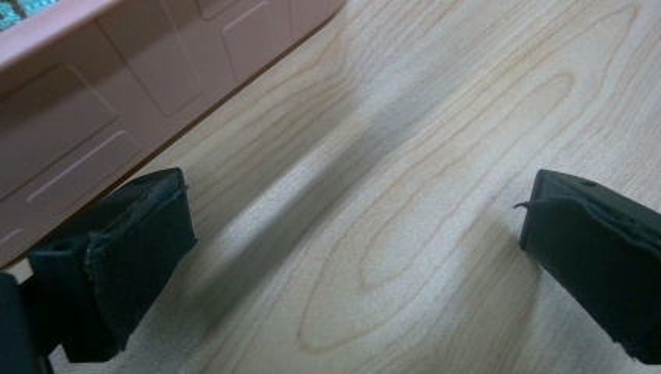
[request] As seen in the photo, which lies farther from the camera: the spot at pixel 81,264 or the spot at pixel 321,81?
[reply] spot at pixel 321,81
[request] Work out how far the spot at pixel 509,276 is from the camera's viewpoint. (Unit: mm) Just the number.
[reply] 91
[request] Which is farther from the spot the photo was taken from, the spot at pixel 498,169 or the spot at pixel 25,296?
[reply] spot at pixel 498,169
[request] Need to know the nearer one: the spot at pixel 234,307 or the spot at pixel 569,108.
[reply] spot at pixel 234,307
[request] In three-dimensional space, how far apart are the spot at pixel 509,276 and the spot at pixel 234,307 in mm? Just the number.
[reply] 74
